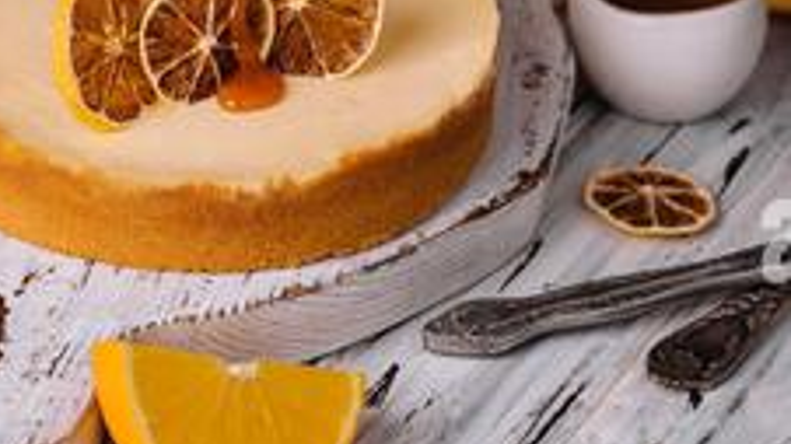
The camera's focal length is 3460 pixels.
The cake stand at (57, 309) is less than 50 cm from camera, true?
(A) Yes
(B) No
B

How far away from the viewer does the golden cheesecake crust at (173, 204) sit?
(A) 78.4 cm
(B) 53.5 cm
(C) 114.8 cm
C

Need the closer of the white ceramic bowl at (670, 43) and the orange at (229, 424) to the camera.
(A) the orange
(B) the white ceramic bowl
A

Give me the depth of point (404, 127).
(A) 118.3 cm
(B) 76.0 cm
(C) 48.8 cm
A

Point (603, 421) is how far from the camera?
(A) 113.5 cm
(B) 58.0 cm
A

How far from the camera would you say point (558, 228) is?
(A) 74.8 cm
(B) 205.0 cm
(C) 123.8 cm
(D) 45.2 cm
C

